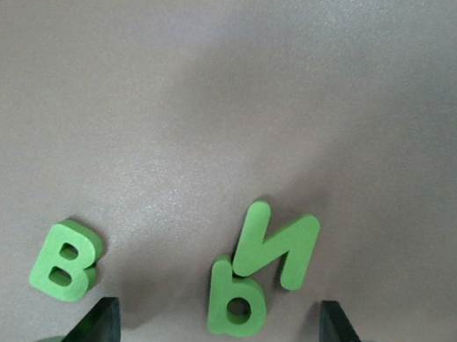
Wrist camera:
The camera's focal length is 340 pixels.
Question: Depth of the green zigzag letter located at (295,241) from the viewer? (in m) A rough figure will do.
Answer: 0.14 m

Question: What left-right and up-down translation of the end effector aligns it with the green zigzag letter located at (295,241), leaving depth alone? (in m) A rough figure will do.
Answer: Right by 0.03 m, up by 0.04 m

